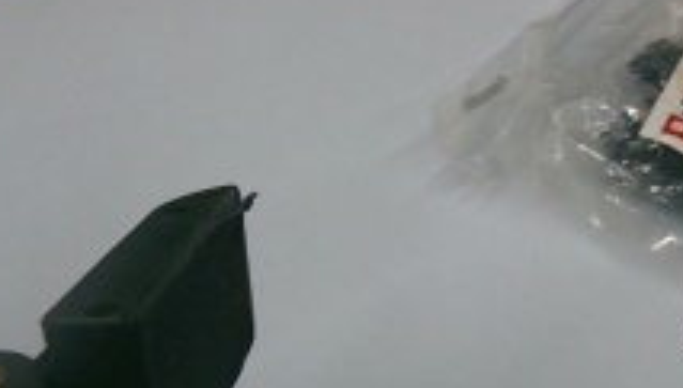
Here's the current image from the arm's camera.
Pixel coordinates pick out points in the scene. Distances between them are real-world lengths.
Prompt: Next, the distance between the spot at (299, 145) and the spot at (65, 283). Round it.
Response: 10cm

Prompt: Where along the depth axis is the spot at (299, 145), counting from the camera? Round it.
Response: 29cm

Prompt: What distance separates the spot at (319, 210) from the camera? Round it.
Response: 26cm

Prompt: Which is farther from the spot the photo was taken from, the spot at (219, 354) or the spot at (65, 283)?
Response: The spot at (65, 283)

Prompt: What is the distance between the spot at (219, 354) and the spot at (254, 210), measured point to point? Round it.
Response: 17cm

